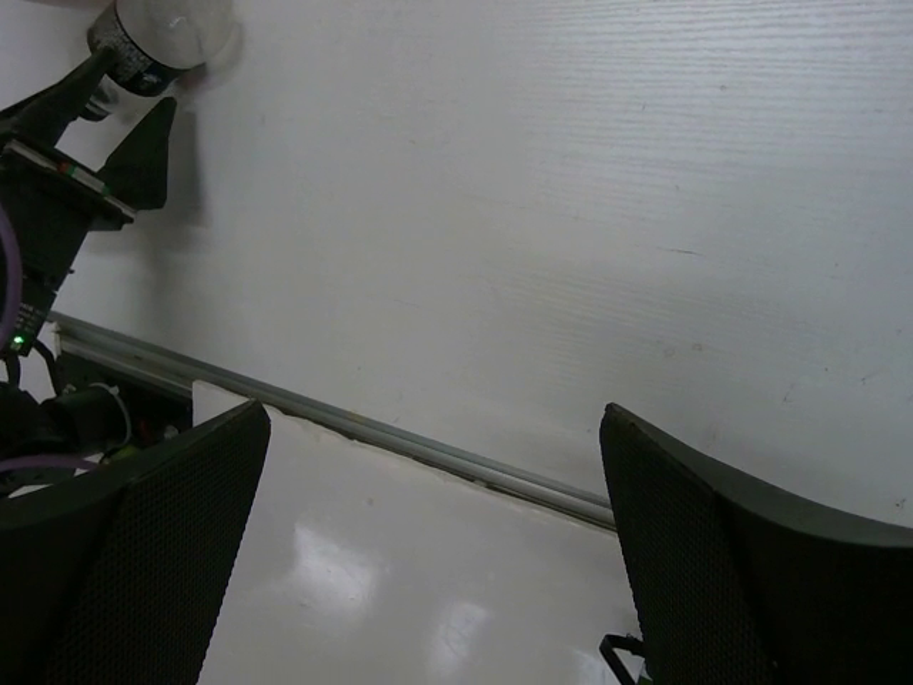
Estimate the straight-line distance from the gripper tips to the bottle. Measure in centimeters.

36.9 centimetres

